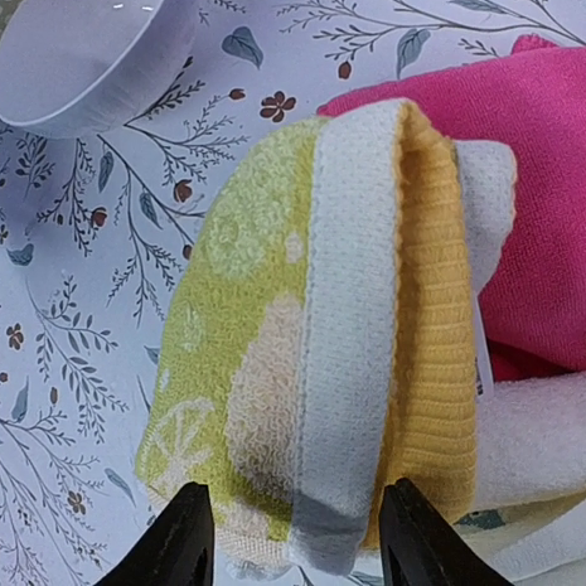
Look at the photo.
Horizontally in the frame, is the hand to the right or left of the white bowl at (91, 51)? Right.
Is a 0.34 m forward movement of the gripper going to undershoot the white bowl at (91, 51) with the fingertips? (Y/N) N.
